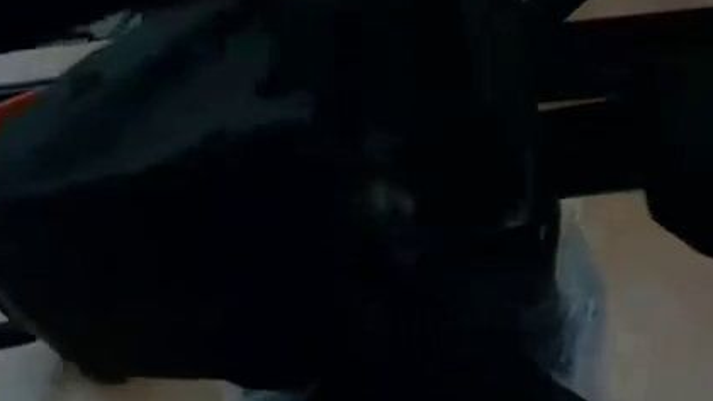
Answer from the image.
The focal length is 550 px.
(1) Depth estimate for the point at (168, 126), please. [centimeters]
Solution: Estimated at 7.3 cm.
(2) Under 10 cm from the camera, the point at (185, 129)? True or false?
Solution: true
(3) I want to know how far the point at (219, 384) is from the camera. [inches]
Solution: The camera is 10.0 in from the point at (219, 384).
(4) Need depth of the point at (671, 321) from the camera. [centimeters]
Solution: The point at (671, 321) sits about 23.7 cm away.
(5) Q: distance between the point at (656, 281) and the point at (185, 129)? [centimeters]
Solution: Looks like 25.1 cm.
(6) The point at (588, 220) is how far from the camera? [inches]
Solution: Somewhere near 11.5 in.
